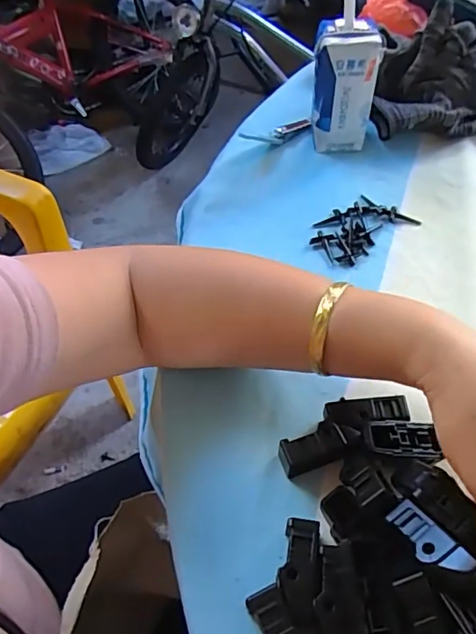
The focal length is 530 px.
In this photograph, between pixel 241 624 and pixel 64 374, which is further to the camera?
pixel 64 374

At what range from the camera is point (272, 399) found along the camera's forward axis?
0.343 meters

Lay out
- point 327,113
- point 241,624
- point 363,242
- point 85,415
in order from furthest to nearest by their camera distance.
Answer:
point 85,415, point 327,113, point 363,242, point 241,624

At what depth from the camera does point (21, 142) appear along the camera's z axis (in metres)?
1.620

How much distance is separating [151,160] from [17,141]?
0.423 metres

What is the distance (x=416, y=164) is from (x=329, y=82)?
0.113 meters

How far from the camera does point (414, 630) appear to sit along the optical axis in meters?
0.243

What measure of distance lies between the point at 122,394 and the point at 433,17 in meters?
1.000

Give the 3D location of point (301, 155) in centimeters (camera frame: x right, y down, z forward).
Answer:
(6.0, -15.4, 50.2)

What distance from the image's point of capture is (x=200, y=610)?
275 millimetres

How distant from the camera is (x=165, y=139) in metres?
2.000

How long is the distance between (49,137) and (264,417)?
187.1 centimetres

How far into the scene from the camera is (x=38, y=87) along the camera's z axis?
83.26 inches

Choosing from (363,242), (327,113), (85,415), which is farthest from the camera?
(85,415)

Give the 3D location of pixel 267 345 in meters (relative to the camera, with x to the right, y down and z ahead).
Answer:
(0.017, 0.017, 0.308)

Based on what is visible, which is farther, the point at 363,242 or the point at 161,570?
the point at 161,570

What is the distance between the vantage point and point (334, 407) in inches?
12.66

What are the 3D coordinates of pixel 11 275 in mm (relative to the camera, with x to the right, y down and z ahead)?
(-117, -21, 275)

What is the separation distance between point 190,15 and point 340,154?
1084 millimetres

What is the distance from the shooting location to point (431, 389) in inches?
9.70

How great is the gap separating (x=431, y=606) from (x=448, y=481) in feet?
0.204

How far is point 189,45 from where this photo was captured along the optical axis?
5.152 feet

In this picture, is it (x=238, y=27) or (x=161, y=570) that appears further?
(x=238, y=27)
